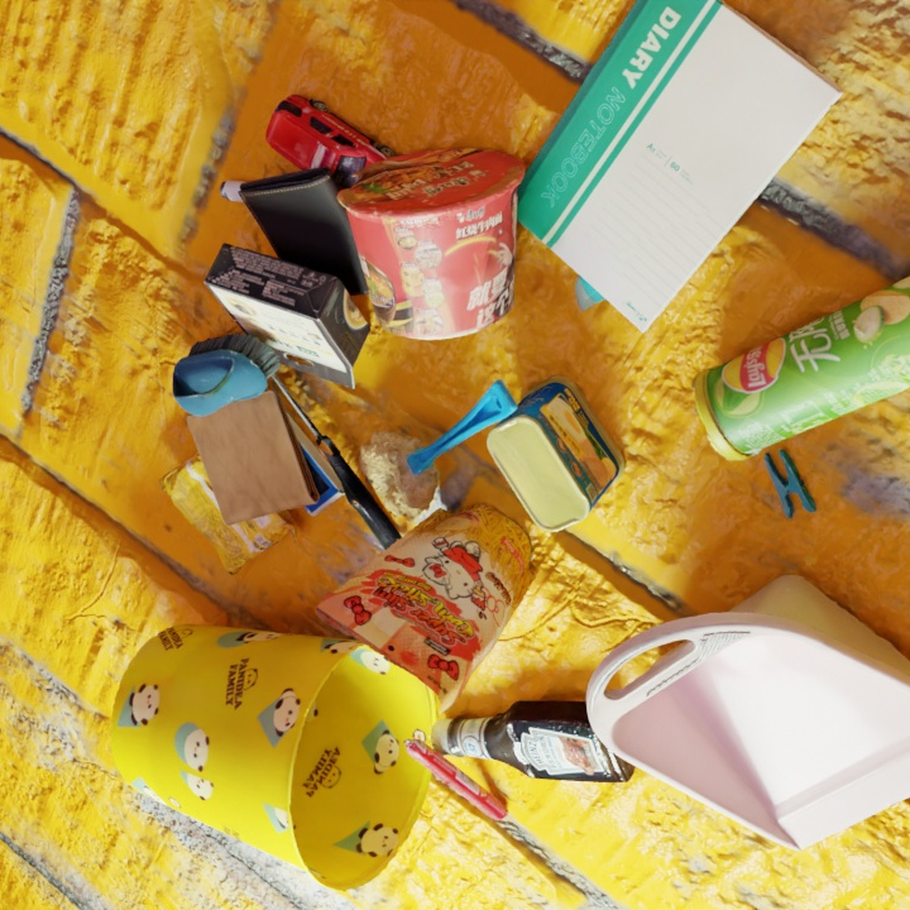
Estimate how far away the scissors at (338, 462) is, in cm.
106.4
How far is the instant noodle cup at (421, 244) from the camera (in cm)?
87.6
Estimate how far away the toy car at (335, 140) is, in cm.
93.8
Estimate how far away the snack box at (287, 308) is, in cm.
99.3
